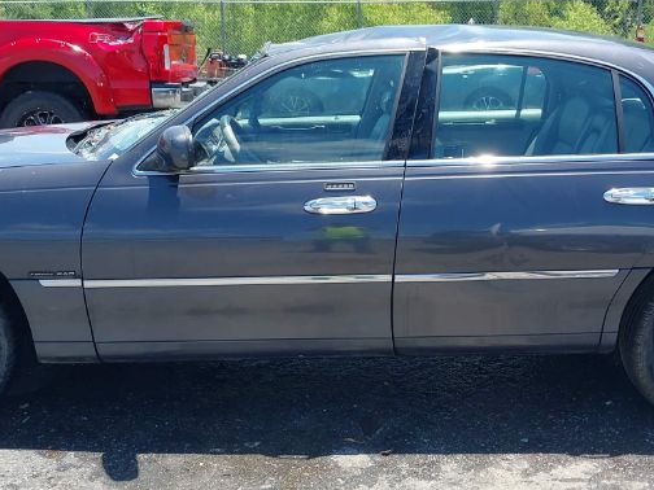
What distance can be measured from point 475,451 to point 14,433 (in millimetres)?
1888

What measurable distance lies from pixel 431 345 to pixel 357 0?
1424 centimetres

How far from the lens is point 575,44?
13.7ft

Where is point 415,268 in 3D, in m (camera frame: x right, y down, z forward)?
(0.35, 0.09, 3.92)

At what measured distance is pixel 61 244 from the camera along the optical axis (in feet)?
13.0

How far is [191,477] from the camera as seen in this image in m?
3.75

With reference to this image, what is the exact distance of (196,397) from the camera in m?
4.50

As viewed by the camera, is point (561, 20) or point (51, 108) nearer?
point (51, 108)

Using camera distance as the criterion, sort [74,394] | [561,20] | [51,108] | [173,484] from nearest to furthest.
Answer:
[173,484]
[74,394]
[51,108]
[561,20]

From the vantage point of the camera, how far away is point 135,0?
18.3 m

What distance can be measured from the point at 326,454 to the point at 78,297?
117 cm

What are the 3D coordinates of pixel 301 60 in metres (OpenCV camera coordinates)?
(-0.11, -0.77, 4.12)

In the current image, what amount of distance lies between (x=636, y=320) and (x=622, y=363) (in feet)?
1.58

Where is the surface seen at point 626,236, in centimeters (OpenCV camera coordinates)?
(118, -3, 390)

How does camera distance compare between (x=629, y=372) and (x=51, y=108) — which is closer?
(x=629, y=372)

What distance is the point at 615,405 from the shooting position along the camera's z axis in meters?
4.35

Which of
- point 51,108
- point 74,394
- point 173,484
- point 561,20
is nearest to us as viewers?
point 173,484

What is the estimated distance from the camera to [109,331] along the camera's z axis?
13.3 ft

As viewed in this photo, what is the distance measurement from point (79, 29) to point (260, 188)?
6.83 meters

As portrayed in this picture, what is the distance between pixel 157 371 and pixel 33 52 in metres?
6.19

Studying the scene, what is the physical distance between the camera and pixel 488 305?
156 inches

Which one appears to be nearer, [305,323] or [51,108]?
[305,323]

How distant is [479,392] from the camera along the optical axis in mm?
4521
